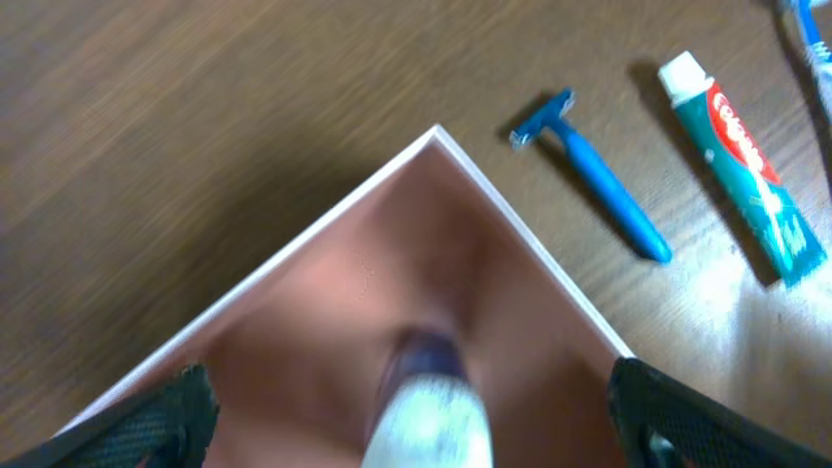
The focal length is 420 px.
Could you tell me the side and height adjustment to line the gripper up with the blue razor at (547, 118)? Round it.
Adjust 3 inches to the right and 1 inch up.

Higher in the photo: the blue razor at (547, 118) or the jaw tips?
In the photo, the blue razor at (547, 118) appears higher than the jaw tips.

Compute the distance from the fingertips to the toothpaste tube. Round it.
Around 9 inches to the toothpaste tube.

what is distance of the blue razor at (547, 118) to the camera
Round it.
It's about 9 inches away.

